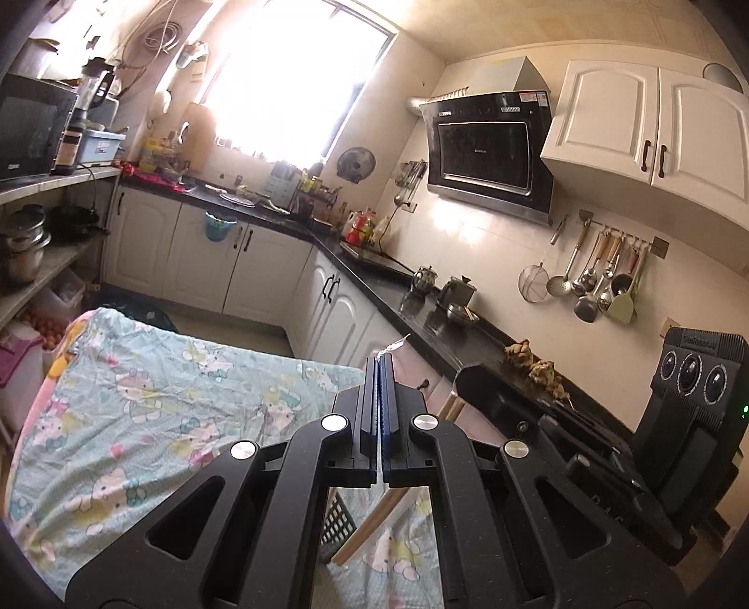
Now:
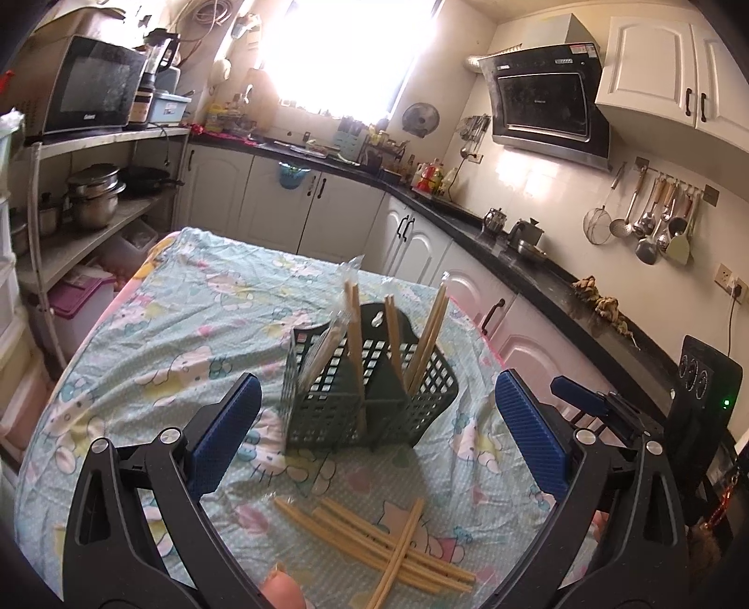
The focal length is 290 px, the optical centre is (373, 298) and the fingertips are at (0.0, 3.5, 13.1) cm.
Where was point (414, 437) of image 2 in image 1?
[326, 556]
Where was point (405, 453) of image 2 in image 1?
[318, 571]
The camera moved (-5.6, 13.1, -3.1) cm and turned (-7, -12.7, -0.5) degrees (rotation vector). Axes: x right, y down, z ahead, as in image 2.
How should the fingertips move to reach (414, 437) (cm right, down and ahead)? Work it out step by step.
Match in image 1: (326, 556)
Lens distortion: too large to triangulate
Estimated depth ~ 33.6 cm
Right of the camera ~ 5.1 cm
Down from the camera ~ 17.6 cm
Offset = (right, down, depth) - fingertips = (5.1, 17.6, 33.6) - (0.0, 3.5, 13.1) = (5.1, 14.1, 20.5) cm
If I closed now, would that point be between the fingertips? no
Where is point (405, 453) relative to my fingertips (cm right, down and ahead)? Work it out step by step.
Match in image 1: (318, 571)
Lens distortion: too large to triangulate
Estimated depth ~ 32.6 cm
Right of the camera ~ 3.9 cm
Down from the camera ~ 19.5 cm
Offset = (right, down, depth) - fingertips = (3.9, 19.5, 32.6) - (0.0, 3.5, 13.1) = (3.9, 16.0, 19.5) cm
If I closed now, would that point be between the fingertips? no
